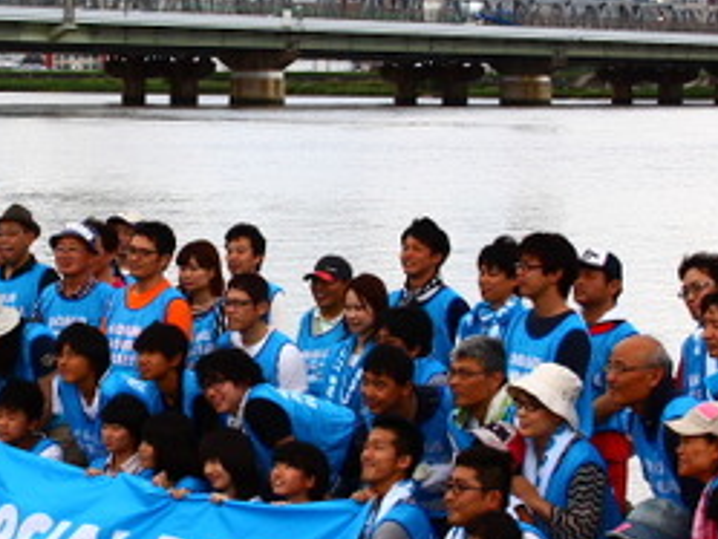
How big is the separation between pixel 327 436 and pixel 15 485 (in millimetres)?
1409

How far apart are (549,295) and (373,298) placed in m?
0.81

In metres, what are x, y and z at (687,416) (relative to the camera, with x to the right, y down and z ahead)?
(1.07, 0.48, 5.96)

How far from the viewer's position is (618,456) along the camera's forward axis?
7.78m

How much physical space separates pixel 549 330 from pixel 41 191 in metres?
30.4

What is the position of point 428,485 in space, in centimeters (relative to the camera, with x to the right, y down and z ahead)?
(26, 83, 690)

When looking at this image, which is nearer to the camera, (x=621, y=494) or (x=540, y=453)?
(x=540, y=453)

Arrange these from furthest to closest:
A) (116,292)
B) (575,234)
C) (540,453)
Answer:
1. (575,234)
2. (116,292)
3. (540,453)

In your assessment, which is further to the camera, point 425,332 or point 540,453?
point 425,332

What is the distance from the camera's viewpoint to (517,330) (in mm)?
8361

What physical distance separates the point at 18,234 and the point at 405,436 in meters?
3.86

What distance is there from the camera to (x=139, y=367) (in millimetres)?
8226

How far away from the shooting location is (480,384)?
712 centimetres

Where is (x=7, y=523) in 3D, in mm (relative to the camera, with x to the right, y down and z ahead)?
(-1548, 1120, 7785)

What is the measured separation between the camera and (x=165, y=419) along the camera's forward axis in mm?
7663

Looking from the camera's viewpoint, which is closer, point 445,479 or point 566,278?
point 445,479

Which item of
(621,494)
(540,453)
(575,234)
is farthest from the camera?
(575,234)

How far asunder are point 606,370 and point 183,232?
22.1m

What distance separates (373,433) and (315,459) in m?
0.44

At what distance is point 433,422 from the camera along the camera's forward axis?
7.90 m

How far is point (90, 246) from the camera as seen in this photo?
9568mm

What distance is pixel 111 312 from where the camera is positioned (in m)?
9.25

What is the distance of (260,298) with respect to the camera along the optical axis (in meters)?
8.50
